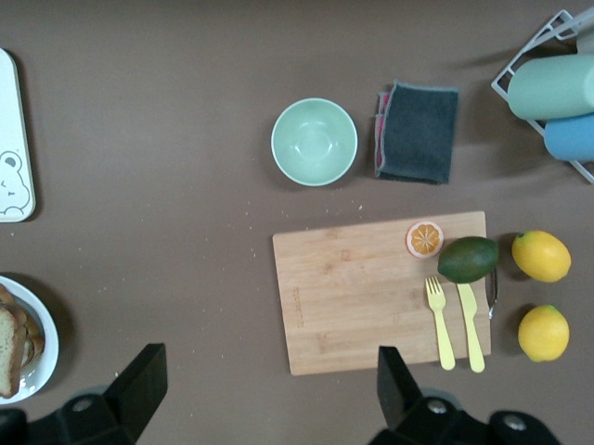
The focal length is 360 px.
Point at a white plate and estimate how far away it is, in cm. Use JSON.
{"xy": [35, 375], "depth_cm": 59.3}
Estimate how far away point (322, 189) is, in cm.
56.2
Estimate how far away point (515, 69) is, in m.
0.53
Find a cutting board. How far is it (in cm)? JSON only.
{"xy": [351, 282], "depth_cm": 56.5}
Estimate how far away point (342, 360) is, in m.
0.58
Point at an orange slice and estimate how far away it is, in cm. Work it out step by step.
Position in the image: (425, 235)
Edges: (406, 239), (443, 239)
Apparent span = 443 - 406 = 37 px
Physical span ≈ 5.7 cm
Distance from the camera = focal length · physical span / apparent span = 360 · 5.7 / 37 = 55.5 cm
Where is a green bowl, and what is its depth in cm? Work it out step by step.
Position in the image: (314, 132)
Edges: (314, 98), (314, 185)
Apparent span = 185 - 98 = 87 px
Physical span ≈ 12.0 cm
Distance from the camera = focal length · physical span / apparent span = 360 · 12.0 / 87 = 49.7 cm
